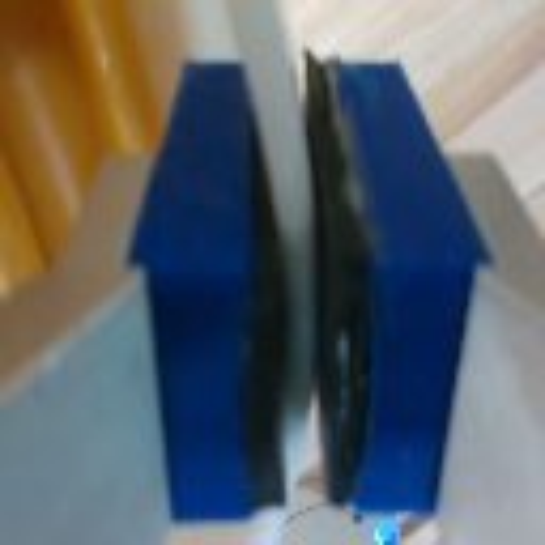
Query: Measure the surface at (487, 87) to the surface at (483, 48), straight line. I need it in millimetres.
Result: 21 mm
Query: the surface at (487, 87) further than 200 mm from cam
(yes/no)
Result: yes
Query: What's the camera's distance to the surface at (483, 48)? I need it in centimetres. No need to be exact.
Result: 33 cm
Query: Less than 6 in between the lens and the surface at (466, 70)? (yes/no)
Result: no
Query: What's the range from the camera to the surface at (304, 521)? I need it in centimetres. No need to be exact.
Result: 49 cm
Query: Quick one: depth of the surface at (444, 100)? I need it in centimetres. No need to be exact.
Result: 34 cm
